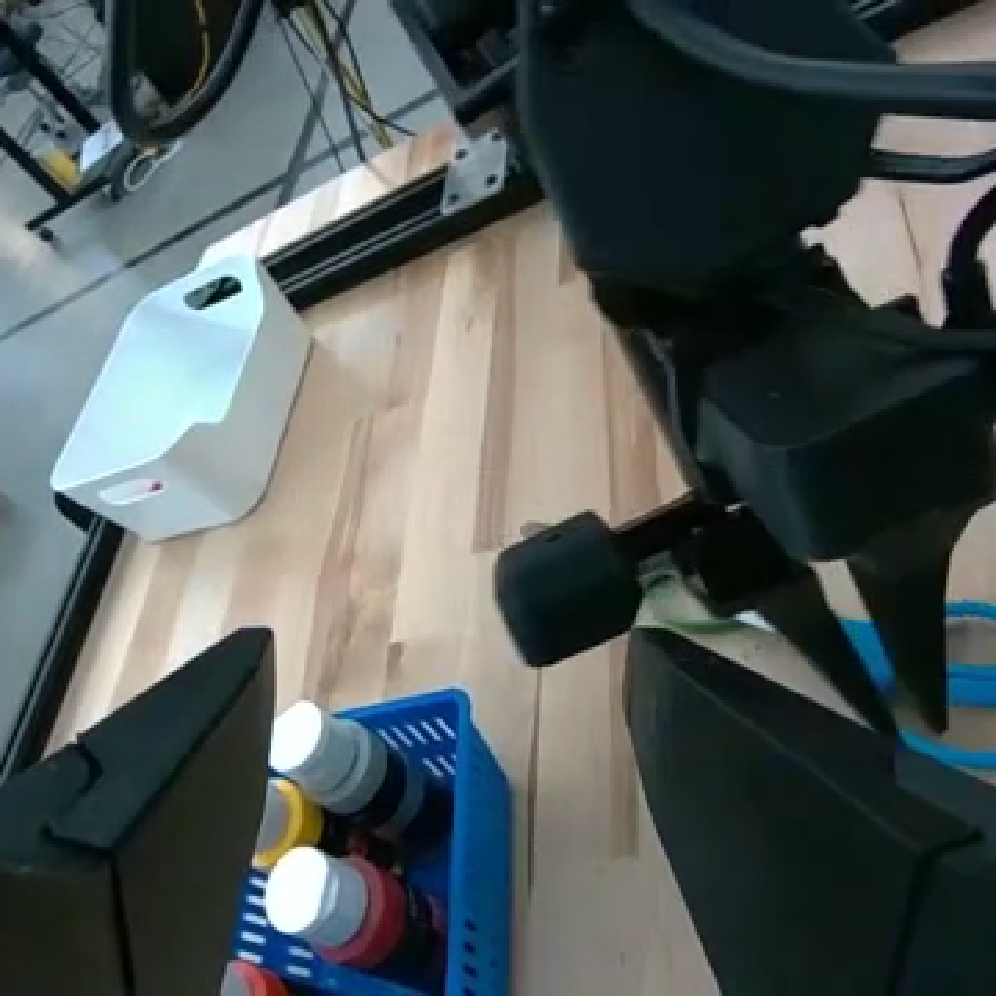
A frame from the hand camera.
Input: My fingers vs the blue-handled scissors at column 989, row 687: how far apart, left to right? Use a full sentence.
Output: The lateral shift required before the jaws line up with the blue-handled scissors at column 989, row 687 is 7.5 in right.
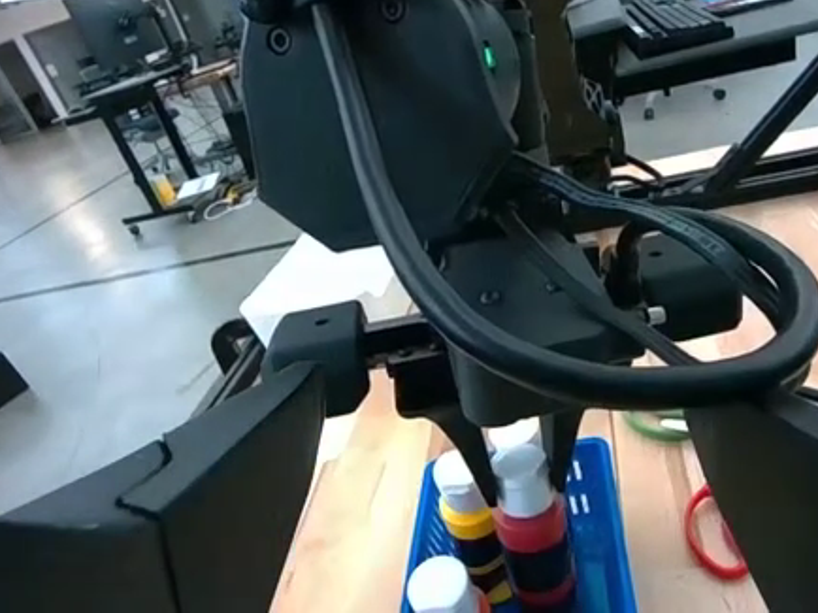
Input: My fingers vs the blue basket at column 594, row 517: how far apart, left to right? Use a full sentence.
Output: The lateral shift required before the jaws line up with the blue basket at column 594, row 517 is 2.9 in right.
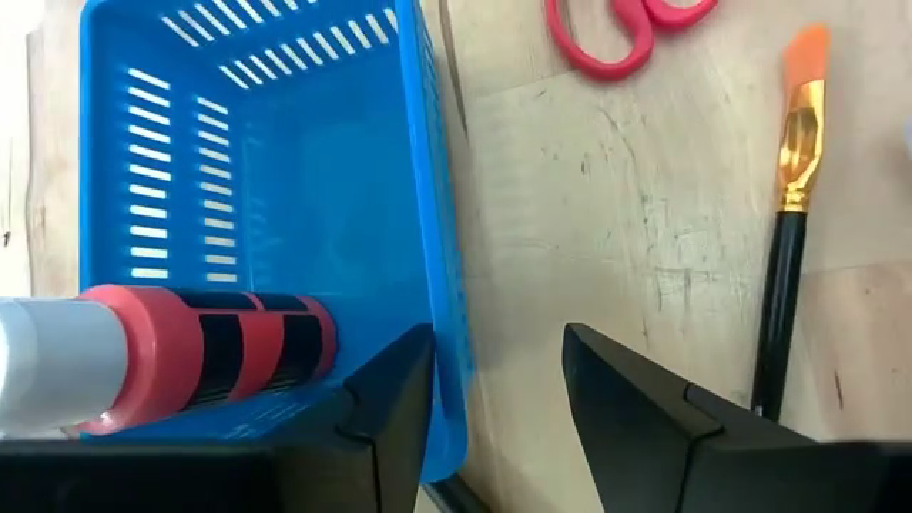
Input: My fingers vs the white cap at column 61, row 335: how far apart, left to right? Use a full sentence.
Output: The lateral shift required before the jaws line up with the white cap at column 61, row 335 is 3.3 in left.
